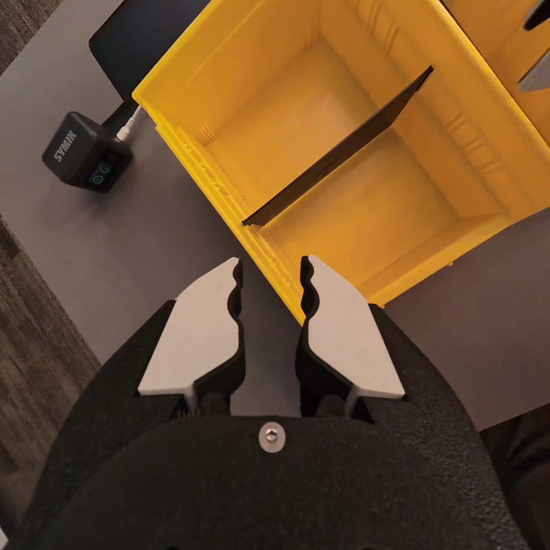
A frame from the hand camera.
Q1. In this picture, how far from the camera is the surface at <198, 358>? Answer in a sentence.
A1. The image puts the surface at <198, 358> at a depth of 2.8 inches.

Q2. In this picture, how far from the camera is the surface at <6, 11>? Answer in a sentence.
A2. The image puts the surface at <6, 11> at a depth of 44.0 inches.

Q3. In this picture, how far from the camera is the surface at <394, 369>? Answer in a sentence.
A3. The image puts the surface at <394, 369> at a depth of 2.7 inches.

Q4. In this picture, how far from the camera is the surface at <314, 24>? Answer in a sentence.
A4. The image puts the surface at <314, 24> at a depth of 9.6 inches.

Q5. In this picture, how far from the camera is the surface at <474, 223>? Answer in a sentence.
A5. The image puts the surface at <474, 223> at a depth of 8.9 inches.

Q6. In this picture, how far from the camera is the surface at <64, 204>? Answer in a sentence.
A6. The image puts the surface at <64, 204> at a depth of 13.4 inches.

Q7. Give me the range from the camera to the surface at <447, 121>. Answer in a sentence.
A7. Relative to the camera, the surface at <447, 121> sits at a depth of 7.9 inches.

